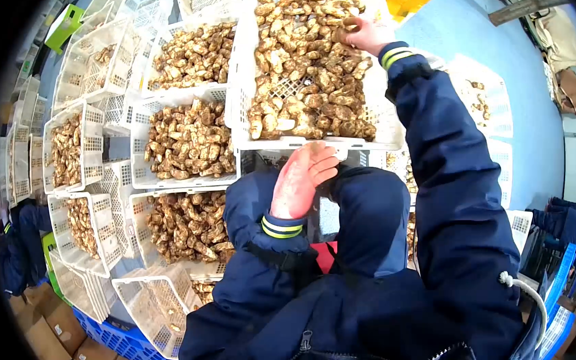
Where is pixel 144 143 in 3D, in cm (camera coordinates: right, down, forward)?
(-59.7, -15.7, 70.9)

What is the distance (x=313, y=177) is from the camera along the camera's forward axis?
370 millimetres

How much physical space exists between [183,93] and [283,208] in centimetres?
67.8

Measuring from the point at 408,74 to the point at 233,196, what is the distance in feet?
1.223

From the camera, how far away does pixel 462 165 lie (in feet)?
0.646

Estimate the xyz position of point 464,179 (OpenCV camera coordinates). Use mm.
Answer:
(219, -3, 194)

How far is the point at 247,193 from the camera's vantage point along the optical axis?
0.383 m

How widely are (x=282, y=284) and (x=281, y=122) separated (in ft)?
1.122

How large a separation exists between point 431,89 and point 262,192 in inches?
12.72

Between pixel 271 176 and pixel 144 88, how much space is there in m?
0.707

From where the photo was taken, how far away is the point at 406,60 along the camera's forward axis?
250 mm

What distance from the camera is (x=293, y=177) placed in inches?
11.95

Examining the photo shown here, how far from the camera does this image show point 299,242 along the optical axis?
0.327 metres

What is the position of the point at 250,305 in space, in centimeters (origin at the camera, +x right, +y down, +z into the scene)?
(-6.4, 19.6, 28.4)

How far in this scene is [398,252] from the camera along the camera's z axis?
385 millimetres

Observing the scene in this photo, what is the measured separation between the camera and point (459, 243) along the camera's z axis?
165 mm

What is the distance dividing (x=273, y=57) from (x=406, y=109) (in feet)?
1.109

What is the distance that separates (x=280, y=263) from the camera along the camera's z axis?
0.317 meters
